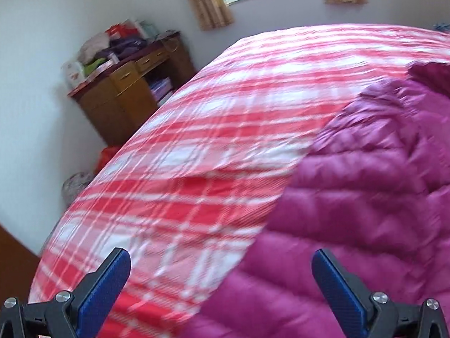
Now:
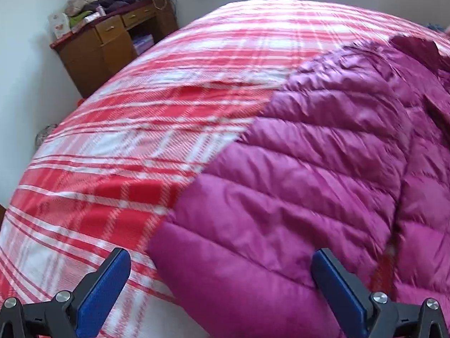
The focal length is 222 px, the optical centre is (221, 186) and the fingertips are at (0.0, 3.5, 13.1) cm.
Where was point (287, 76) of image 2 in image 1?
[300, 156]
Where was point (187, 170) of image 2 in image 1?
[188, 298]
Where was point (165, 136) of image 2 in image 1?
[168, 249]
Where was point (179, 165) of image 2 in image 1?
[181, 291]
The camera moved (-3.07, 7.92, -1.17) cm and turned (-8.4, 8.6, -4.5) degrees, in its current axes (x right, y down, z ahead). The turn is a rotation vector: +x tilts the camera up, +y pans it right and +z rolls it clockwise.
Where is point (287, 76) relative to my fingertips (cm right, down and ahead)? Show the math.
Match in image 1: (300, 156)
Lens distortion: too large to triangulate
Depth: about 26.9 cm
Right of the camera: about 9.1 cm
Down from the camera: about -15.1 cm
Offset = (right, down, depth) - fingertips = (9.1, -15.1, 26.9) - (0.0, 3.5, 13.1) = (9.1, -18.6, 13.8) cm
Would the fingertips close on that exact spot? no
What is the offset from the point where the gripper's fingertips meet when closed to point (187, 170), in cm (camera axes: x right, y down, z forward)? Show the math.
Match in image 1: (188, 298)
Lens distortion: too large to triangulate
Depth: about 18.3 cm
Right of the camera = (x - centre x) * depth / focal length = (187 - 221) * 18.3 / 222 = -2.8 cm
Down from the camera = (y - centre y) * depth / focal length = (170 - 186) * 18.3 / 222 = -1.3 cm
Offset = (right, down, depth) - fingertips = (-2.8, -1.3, 18.3) - (0.0, 3.5, 13.1) = (-2.8, -4.8, 5.2) cm
Would the fingertips close on that exact spot? no
